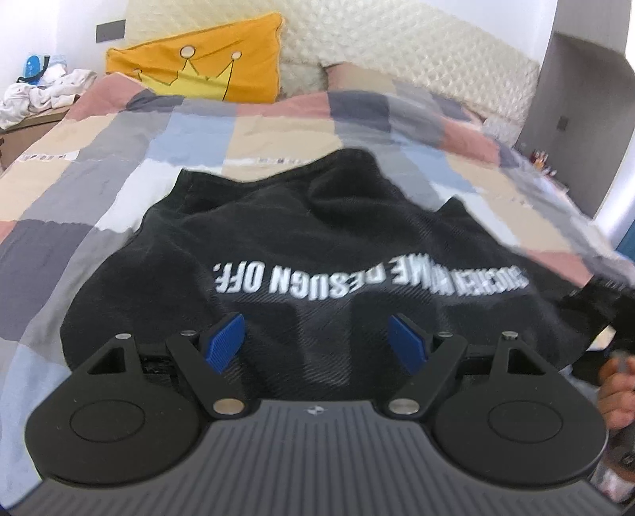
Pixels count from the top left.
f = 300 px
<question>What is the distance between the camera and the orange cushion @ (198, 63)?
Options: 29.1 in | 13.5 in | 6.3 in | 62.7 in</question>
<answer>29.1 in</answer>
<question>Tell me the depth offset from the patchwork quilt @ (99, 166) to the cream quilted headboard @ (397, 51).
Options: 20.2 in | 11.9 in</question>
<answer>20.2 in</answer>
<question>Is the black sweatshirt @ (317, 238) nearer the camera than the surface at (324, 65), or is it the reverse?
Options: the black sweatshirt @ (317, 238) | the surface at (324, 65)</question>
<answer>the black sweatshirt @ (317, 238)</answer>
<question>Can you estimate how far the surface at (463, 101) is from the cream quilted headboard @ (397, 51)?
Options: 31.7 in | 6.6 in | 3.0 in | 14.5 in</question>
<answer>14.5 in</answer>
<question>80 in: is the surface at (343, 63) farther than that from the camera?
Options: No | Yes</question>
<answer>No</answer>
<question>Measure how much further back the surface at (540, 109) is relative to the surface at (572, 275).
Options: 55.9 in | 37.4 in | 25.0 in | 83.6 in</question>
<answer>25.0 in</answer>
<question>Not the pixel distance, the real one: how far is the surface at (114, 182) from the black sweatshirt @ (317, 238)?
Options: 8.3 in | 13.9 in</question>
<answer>13.9 in</answer>
